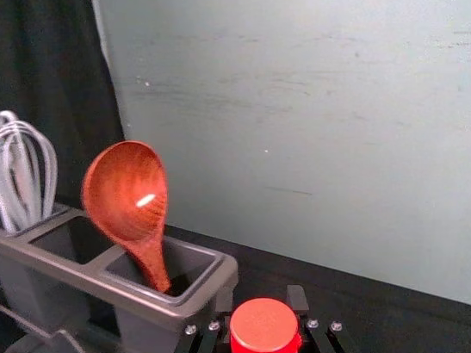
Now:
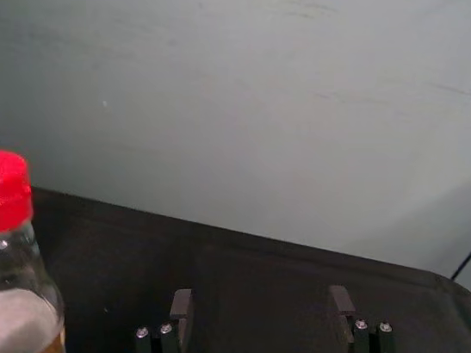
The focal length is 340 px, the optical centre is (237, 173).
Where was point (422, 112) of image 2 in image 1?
out of view
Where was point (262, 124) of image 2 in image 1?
[428, 162]
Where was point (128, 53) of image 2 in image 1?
[286, 106]
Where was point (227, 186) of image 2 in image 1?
[390, 226]
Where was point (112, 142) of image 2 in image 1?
[273, 185]
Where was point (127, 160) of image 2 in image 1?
[287, 201]
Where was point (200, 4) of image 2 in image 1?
[354, 53]
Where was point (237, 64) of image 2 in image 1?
[396, 104]
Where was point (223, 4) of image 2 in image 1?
[379, 49]
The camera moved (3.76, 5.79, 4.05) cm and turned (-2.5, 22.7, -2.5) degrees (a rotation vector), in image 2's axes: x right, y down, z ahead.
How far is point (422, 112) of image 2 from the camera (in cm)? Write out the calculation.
In image 1: out of view, so can't triangulate
Depth by eye ~ 63.0 cm
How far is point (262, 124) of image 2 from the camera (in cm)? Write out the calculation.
In image 1: (428, 162)
Lens distortion: small
With the camera's turn undone = (428, 162) rotated by (2.5, -22.7, 2.5) degrees = (277, 154)
Parallax in y = 154 - 124 = 30 px
Pixels from centre = 154 - 173 = -19 px
Depth = (focal length * move down - pixels from centre * move ahead) / parallax = (340 * 5.79 - (-19) * 4.05) / 30 = (1968.6 - (-76.95)) / 30 = 2045.55 / 30 = 68.2 cm
